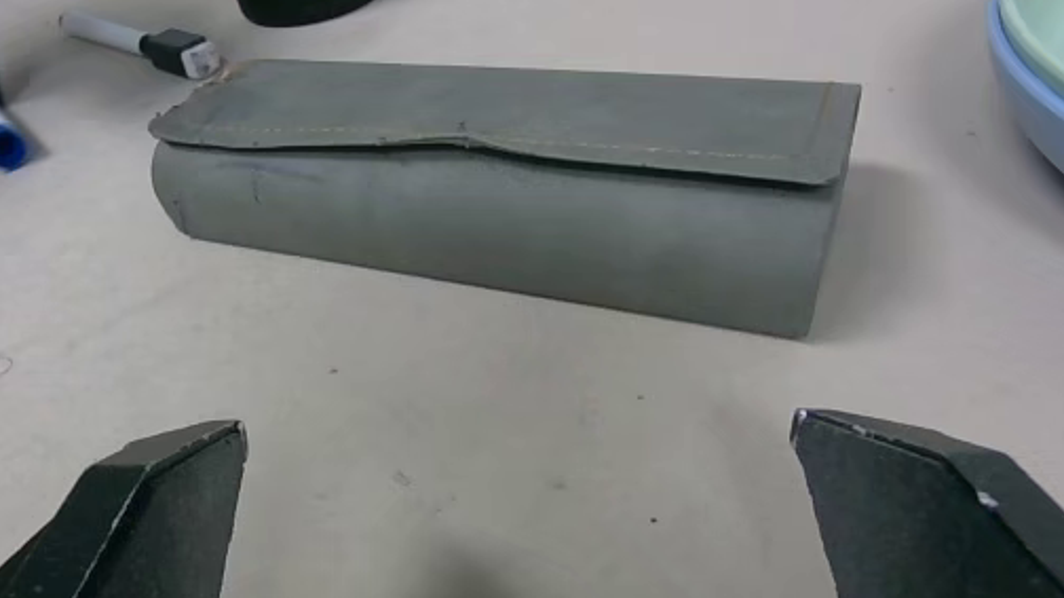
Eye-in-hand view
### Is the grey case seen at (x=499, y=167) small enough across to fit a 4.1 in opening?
Yes.

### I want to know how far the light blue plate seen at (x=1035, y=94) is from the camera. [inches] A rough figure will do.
About 6 in.

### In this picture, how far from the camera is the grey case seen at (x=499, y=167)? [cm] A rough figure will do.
About 16 cm.

